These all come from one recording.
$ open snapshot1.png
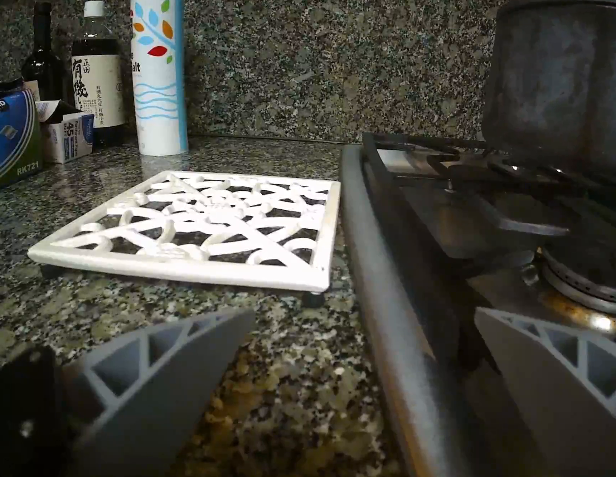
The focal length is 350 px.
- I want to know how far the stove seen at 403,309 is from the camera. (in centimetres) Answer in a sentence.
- That's 15.7 centimeters.
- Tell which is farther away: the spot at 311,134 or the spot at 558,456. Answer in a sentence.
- The spot at 311,134 sits farther back.
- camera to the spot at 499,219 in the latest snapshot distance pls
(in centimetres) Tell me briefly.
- Roughly 24.0 centimeters from the viewpoint.
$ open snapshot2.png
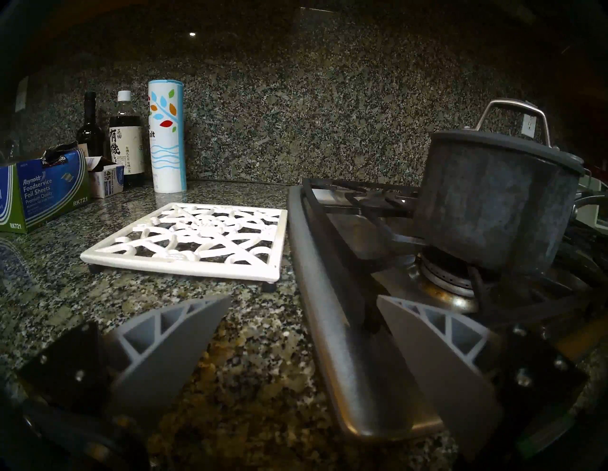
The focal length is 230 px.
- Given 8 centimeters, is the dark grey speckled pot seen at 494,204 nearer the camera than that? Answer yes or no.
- no
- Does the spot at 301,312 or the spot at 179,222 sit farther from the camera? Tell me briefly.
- The spot at 179,222.
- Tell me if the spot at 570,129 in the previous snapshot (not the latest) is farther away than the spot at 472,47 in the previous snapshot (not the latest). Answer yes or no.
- no
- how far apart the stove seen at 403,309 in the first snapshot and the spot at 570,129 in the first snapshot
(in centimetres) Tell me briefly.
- Close to 14.8 centimeters.
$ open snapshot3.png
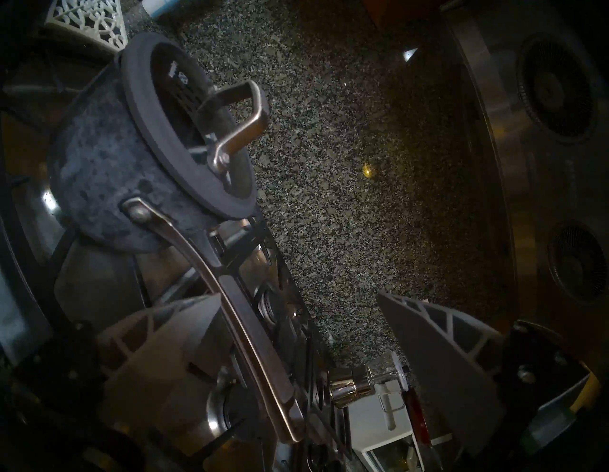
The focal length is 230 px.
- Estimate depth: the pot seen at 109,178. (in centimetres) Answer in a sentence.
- It's roughly 11.4 centimeters from the lens.
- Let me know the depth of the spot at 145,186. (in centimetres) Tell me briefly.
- Maybe 12.0 centimeters.
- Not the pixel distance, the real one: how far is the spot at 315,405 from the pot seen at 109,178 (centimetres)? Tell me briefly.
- Straight line: 50.6 centimeters.
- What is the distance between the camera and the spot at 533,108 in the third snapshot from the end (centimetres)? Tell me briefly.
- 18.8 centimeters, roughly.
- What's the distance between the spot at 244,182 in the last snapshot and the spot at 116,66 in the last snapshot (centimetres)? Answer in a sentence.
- My estimate is 12.4 centimeters.
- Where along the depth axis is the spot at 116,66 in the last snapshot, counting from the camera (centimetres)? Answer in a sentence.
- It's 9.5 centimeters away.
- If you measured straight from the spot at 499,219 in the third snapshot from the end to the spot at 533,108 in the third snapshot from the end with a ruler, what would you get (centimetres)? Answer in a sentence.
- My estimate is 8.6 centimeters.
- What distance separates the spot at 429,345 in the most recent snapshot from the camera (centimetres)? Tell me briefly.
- Roughly 7.2 centimeters from the viewpoint.
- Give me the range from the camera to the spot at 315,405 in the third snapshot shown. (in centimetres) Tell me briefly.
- About 42.7 centimeters from the camera.
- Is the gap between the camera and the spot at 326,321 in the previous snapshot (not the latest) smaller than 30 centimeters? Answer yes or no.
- yes
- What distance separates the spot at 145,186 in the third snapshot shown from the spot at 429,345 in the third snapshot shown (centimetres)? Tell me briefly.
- 15.1 centimeters
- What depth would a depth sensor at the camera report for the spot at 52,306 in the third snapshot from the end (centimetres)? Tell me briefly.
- 17.9 centimeters or so.
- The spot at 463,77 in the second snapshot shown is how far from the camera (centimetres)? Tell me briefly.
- Around 52.1 centimeters.
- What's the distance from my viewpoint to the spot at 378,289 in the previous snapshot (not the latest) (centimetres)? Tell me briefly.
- Close to 14.1 centimeters.
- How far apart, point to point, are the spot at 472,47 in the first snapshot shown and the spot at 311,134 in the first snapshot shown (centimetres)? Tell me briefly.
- Straight line: 30.7 centimeters.
